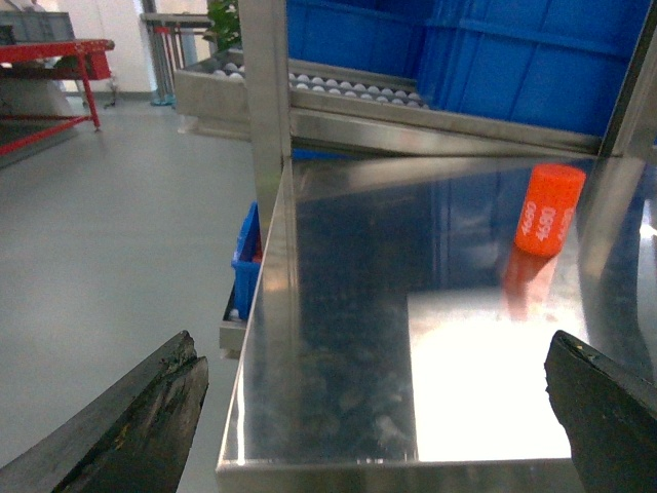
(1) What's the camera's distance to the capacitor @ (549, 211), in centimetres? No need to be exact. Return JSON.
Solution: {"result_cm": 40}
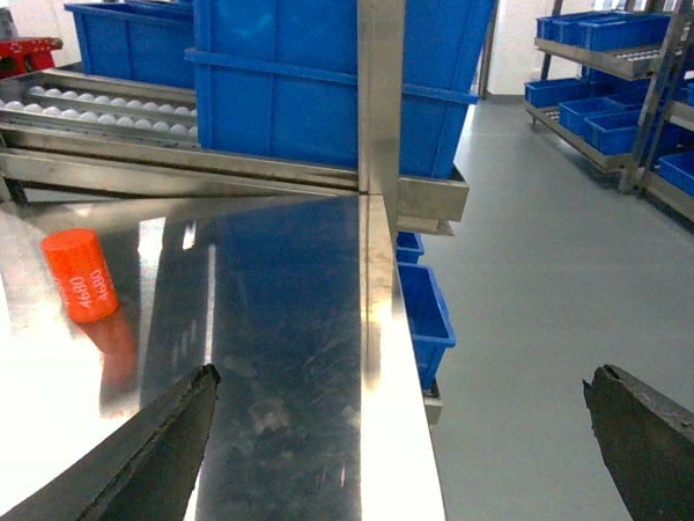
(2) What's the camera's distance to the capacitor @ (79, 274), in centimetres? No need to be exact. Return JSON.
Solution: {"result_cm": 44}
